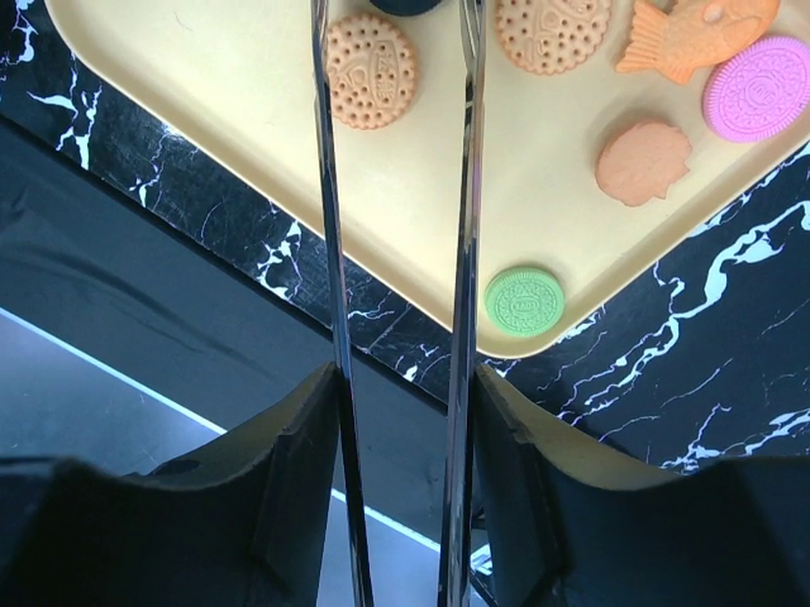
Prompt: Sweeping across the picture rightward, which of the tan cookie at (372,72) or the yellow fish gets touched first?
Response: the tan cookie

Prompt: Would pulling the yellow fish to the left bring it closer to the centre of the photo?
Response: yes

